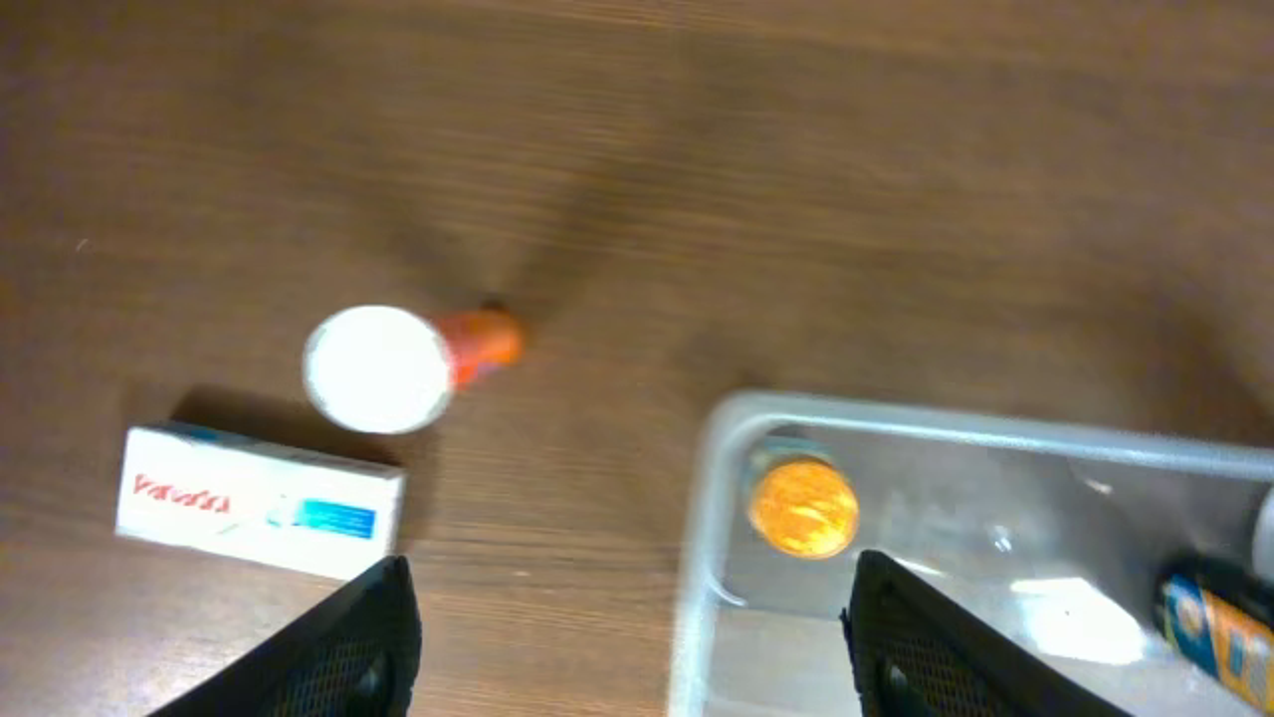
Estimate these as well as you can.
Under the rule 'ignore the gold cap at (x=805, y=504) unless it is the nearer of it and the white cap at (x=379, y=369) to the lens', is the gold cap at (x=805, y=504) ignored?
Yes.
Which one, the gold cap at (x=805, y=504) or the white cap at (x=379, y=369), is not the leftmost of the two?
The gold cap.
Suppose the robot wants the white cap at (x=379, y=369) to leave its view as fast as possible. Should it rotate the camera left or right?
Right.
